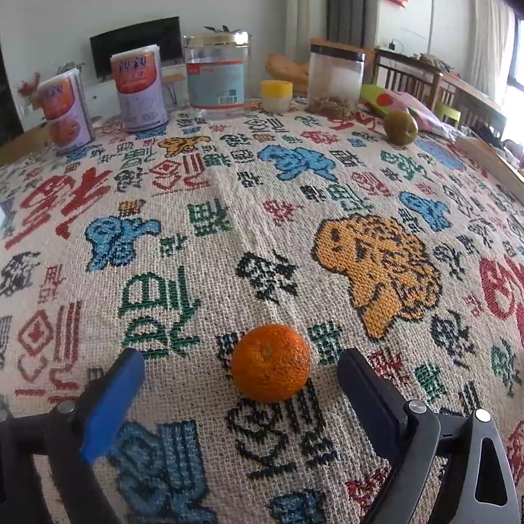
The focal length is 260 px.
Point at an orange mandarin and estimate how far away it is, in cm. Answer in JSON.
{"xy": [269, 363], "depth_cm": 9.2}
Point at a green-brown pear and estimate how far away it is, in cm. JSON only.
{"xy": [400, 126], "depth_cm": 25.2}
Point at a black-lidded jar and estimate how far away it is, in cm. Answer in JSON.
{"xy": [335, 80], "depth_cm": 28.4}
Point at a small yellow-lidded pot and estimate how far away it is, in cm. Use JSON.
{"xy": [277, 95], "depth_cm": 30.4}
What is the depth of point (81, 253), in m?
0.159
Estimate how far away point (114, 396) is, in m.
0.079
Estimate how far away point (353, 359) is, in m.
0.096
